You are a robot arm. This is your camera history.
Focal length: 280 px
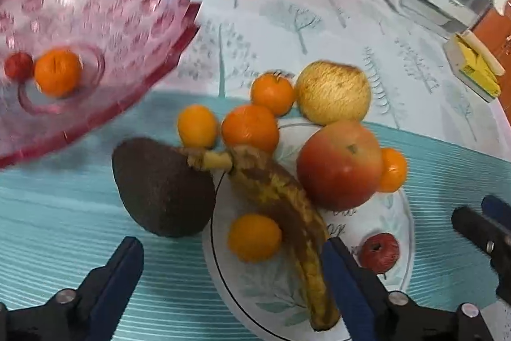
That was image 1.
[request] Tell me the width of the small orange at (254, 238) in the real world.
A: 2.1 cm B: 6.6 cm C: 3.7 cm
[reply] C
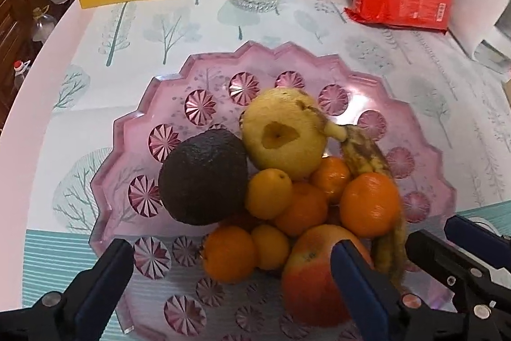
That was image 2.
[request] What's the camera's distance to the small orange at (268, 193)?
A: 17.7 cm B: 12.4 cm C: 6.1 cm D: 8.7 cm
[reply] A
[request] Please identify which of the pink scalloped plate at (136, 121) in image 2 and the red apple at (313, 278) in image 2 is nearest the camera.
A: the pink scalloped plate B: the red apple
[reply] B
